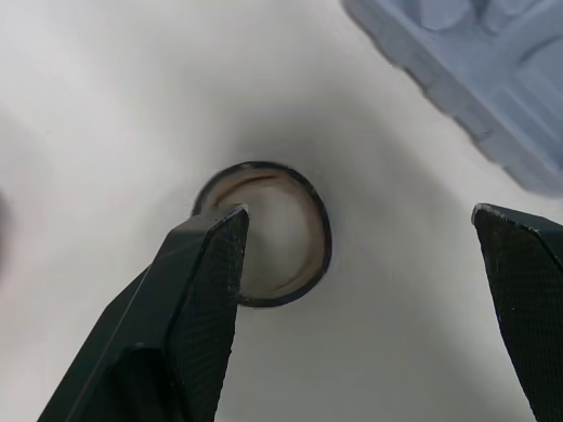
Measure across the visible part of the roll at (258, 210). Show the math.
Actual span ≈ 4.5 cm
Endpoints: (235, 165), (303, 294)
Apparent span = √((303 − 235)² + (294 − 165)²) = 146 px
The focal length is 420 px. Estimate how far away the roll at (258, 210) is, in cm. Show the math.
Distance from the camera = focal length × actual span ÷ apparent span = 420 × 4.5 ÷ 146 = 12.9 cm
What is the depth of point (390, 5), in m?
0.139
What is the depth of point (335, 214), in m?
0.137
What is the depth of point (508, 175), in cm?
15.2
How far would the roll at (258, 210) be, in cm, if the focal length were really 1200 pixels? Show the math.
Distance from the camera = focal length × actual span ÷ apparent span = 1200 × 4.5 ÷ 146 = 37.0 cm
